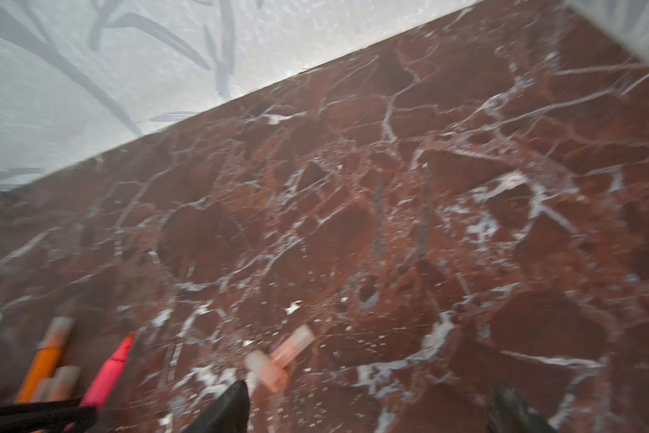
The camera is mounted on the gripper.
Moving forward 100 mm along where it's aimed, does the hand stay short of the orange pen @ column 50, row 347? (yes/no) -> Yes.
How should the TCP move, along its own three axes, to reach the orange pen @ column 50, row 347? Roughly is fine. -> 350 mm to the left, 153 mm down and 163 mm forward.
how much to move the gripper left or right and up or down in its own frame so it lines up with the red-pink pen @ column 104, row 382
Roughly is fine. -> 237 mm to the left and 137 mm down.
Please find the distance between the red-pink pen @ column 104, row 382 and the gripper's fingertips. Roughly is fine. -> Roughly 295 mm.
